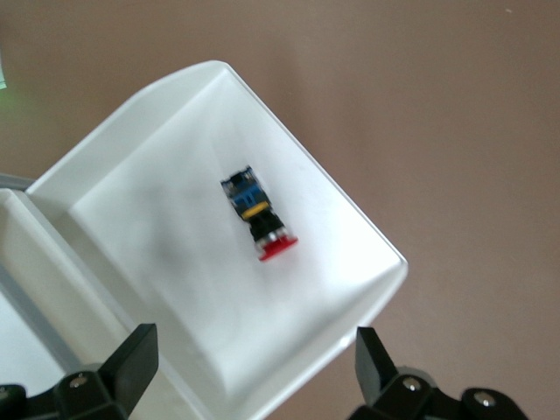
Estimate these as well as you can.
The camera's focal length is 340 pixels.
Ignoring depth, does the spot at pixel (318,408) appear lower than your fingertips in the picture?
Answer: Yep.
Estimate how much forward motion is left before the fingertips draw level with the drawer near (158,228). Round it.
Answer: About 17 cm along the axis.
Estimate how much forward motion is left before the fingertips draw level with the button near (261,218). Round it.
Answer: About 12 cm along the axis.
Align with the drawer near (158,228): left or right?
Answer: That's left.
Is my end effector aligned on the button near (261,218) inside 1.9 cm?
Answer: Nope.
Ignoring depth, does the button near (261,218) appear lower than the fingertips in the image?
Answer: Nope.
